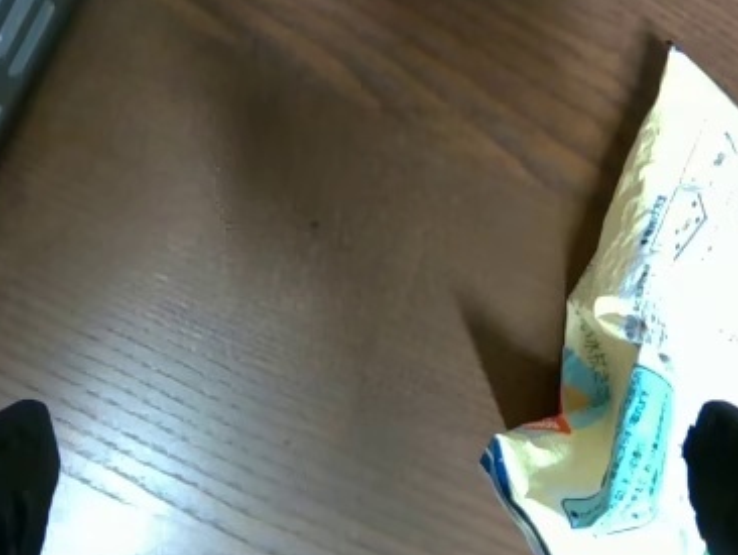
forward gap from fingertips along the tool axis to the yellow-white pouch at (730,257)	14 centimeters.
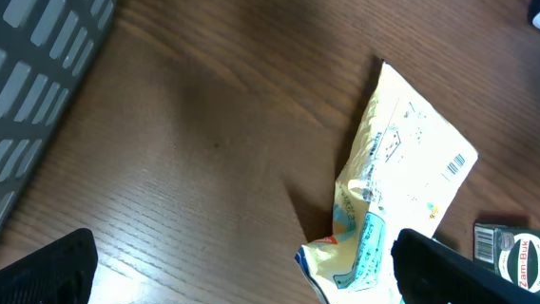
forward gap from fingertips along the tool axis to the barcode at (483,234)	16 centimeters.
